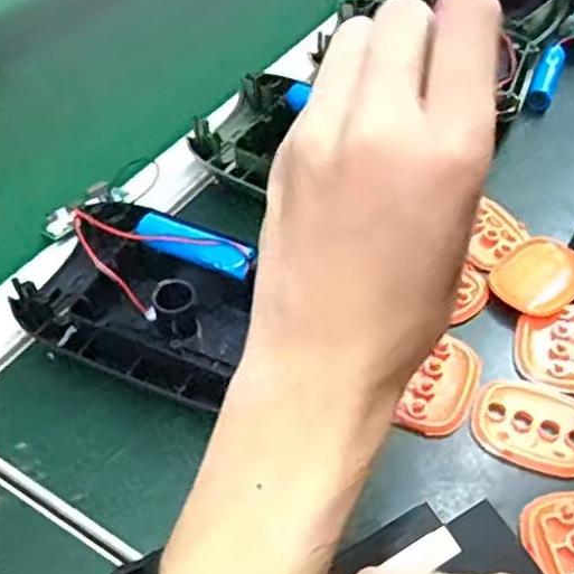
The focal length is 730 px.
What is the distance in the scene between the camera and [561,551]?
32.1 cm

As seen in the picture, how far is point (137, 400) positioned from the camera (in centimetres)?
38.4

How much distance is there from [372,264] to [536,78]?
416mm

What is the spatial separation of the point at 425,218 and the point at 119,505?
223 mm

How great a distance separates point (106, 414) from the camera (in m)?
0.382

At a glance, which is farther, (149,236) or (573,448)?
(149,236)

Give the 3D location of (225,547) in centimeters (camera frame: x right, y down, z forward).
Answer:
(-1.7, 7.4, 21.0)

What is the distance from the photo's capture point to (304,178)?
0.215 metres

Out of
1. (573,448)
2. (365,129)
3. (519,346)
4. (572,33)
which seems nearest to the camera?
(365,129)

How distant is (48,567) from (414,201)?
24.3 cm

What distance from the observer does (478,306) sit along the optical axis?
1.375 ft

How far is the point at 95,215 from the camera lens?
40.8 centimetres

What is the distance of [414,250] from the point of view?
0.667 ft

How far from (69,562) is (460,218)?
24.0 centimetres

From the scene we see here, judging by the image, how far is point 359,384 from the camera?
0.217m

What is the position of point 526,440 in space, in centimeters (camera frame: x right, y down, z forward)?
(12.2, 7.8, 36.2)

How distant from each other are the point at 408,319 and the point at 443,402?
0.175 meters

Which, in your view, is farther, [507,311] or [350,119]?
[507,311]

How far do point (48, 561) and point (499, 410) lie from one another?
22.7 centimetres

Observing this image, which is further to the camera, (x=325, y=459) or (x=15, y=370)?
(x=15, y=370)

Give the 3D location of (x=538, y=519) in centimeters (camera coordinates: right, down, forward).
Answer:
(11.7, 10.8, 33.0)

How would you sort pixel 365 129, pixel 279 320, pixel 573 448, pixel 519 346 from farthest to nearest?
1. pixel 519 346
2. pixel 573 448
3. pixel 279 320
4. pixel 365 129

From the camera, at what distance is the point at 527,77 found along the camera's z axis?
53.8 cm
